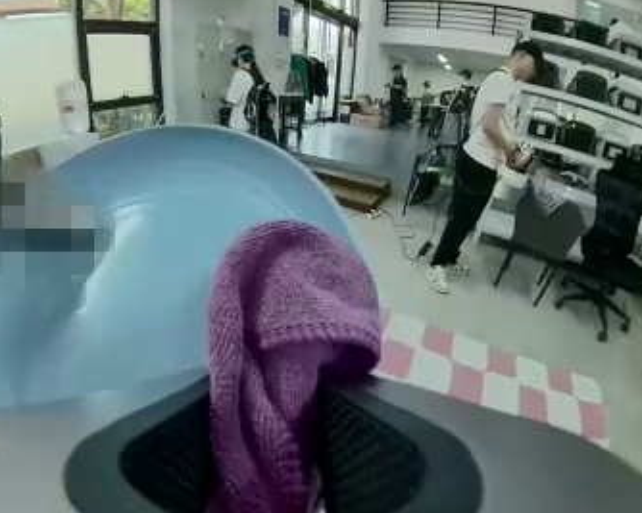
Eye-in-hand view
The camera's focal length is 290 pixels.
the plate located at <104, 275> camera depth - 154 mm
depth at the cloth located at <268, 400> - 90 mm
point <494, 246> z-depth - 2534 mm
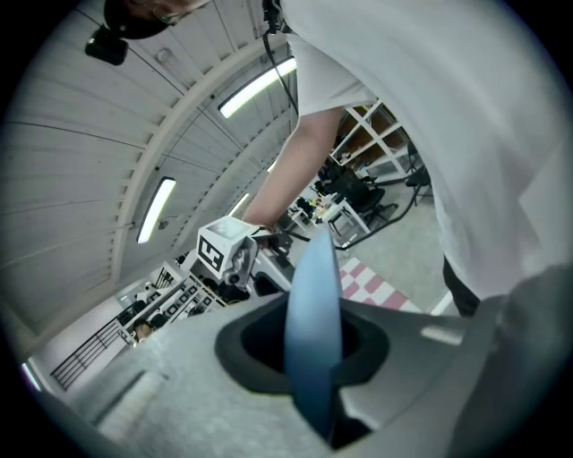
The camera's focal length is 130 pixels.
the plate located at <312, 334> camera depth - 71 mm
depth at point <396, 281> - 1219 mm
point <359, 284> z-depth - 579 mm
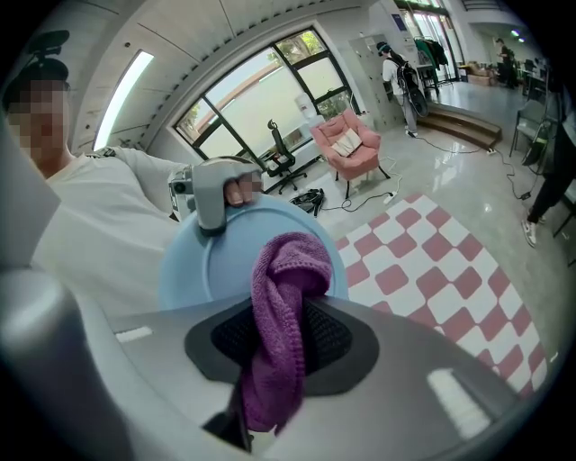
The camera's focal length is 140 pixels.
the cloth located at <277, 334> camera depth - 76 mm
depth at the plate located at <235, 266> - 118 mm
point <323, 198> z-depth - 1969 mm
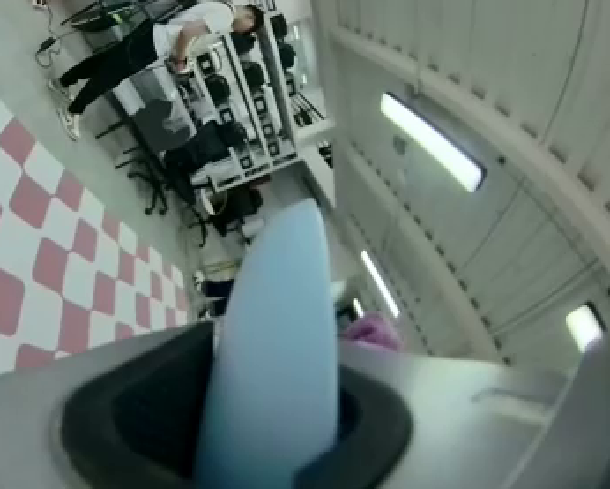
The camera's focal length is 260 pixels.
point <203, 126> camera depth - 2283 mm
depth at the plate located at <268, 380> - 82 mm
point <59, 129> z-depth - 1133 mm
